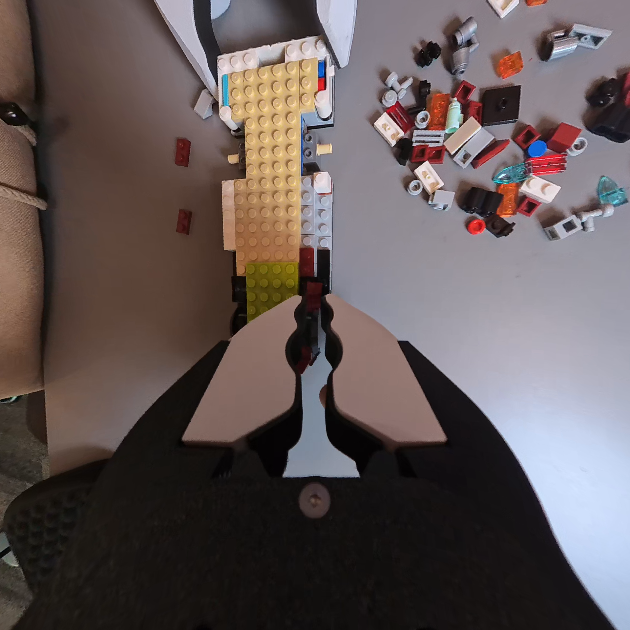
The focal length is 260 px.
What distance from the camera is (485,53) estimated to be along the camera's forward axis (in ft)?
0.446

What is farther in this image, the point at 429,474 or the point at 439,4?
the point at 439,4

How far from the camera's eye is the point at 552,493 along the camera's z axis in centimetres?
15.4

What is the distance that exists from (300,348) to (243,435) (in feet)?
0.151

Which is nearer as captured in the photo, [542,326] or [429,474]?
[429,474]

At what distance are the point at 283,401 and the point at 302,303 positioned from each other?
54mm

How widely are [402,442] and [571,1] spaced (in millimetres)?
215

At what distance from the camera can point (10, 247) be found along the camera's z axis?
183 millimetres

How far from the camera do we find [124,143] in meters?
0.191

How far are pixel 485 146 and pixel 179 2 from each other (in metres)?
0.167

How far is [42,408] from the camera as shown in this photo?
0.328m

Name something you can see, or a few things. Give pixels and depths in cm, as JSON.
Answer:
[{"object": "small dark red brick", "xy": [313, 294], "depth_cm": 15.5}, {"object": "lime plate", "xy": [272, 283], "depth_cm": 15.2}]

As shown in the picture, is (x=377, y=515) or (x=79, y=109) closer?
(x=377, y=515)

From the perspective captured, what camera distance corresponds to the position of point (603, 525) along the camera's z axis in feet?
0.491

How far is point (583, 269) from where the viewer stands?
0.138 m

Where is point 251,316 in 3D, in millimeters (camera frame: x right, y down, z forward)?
(-38, 1, 159)

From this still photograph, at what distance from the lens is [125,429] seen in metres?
0.223

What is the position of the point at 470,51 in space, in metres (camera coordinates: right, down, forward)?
(0.078, -0.133, 0.134)
